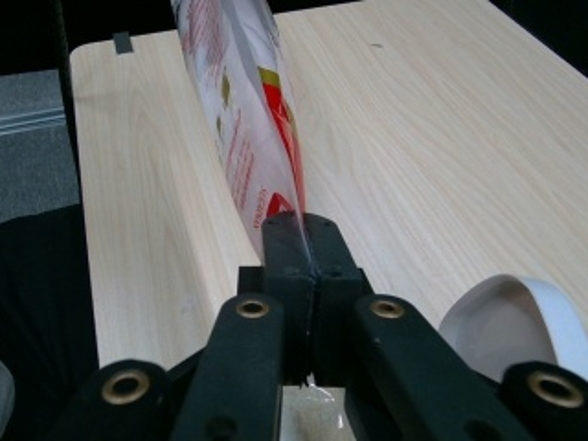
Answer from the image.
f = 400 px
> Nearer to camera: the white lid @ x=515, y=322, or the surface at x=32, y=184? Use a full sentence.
Depth-wise, of the white lid @ x=515, y=322 and the surface at x=32, y=184, the nearer is the white lid @ x=515, y=322.
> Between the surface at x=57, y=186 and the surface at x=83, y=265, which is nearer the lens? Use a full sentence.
Looking at the surface at x=83, y=265 and the surface at x=57, y=186, the camera sits closer to the surface at x=83, y=265.
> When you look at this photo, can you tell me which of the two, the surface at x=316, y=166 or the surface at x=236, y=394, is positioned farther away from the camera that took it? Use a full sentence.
When the surface at x=316, y=166 and the surface at x=236, y=394 are compared by camera distance, the farther is the surface at x=316, y=166.
